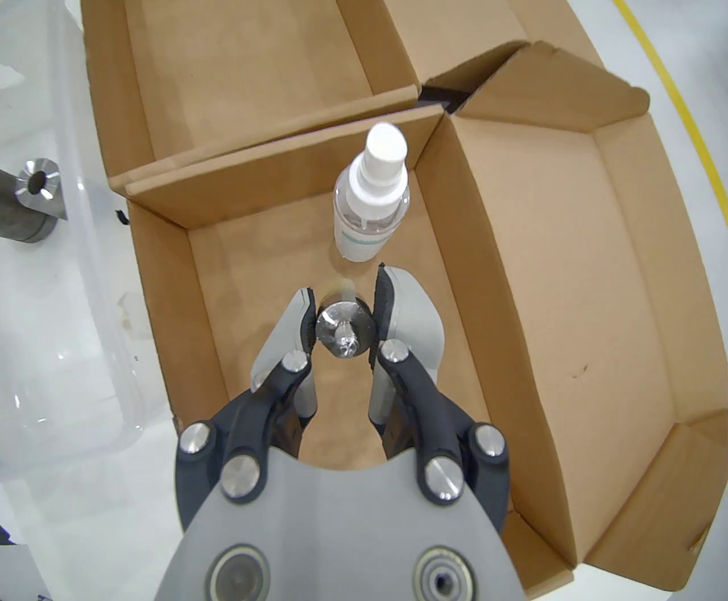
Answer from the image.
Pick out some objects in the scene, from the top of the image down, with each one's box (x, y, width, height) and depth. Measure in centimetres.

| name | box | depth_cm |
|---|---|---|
| brown cardboard box | [82, 0, 519, 194] | 23.6 |
| brown cardboard box | [127, 43, 601, 553] | 19.5 |

